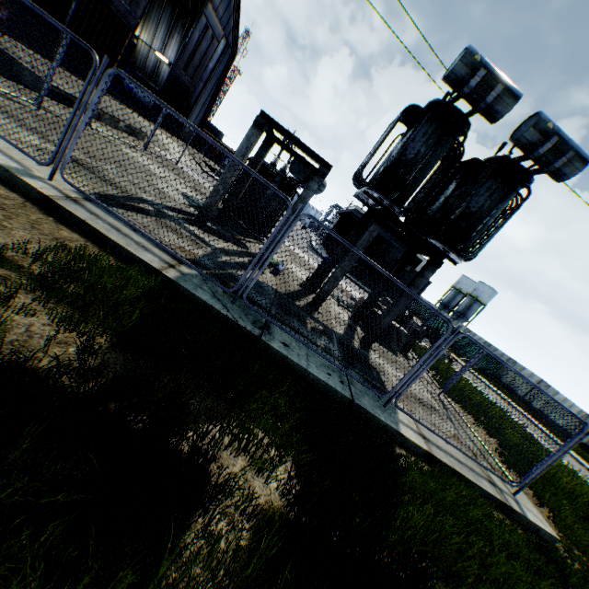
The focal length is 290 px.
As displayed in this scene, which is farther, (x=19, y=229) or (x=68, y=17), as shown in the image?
(x=68, y=17)

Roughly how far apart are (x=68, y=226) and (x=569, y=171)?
435 inches

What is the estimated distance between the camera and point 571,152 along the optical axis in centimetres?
718

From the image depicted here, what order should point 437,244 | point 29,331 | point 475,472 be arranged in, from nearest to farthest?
point 29,331 → point 475,472 → point 437,244

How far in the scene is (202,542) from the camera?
2.05 meters

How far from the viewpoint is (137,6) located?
18422mm

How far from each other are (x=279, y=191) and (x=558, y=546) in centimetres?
833

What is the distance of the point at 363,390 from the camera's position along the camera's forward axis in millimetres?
6086

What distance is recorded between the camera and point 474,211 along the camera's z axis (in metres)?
8.47

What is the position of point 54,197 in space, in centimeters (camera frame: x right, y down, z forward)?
(-380, -154, 467)

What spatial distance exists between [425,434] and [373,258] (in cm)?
3062

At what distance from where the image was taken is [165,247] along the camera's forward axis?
5.32 m

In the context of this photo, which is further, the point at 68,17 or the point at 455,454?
the point at 68,17

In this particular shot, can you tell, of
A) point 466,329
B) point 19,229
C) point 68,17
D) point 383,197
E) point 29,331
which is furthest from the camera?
point 466,329

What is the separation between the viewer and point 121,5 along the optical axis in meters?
17.5

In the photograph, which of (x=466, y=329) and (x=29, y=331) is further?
(x=466, y=329)

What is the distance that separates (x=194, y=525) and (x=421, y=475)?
12.7 ft

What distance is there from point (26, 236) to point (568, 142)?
1116cm

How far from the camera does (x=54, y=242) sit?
400 centimetres

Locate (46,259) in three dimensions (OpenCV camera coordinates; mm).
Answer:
(-2900, -404, 3443)

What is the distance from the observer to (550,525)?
21.9 ft

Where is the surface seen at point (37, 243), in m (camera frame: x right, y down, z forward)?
(-3.28, -0.65, 3.75)

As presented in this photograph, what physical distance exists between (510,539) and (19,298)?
759 cm
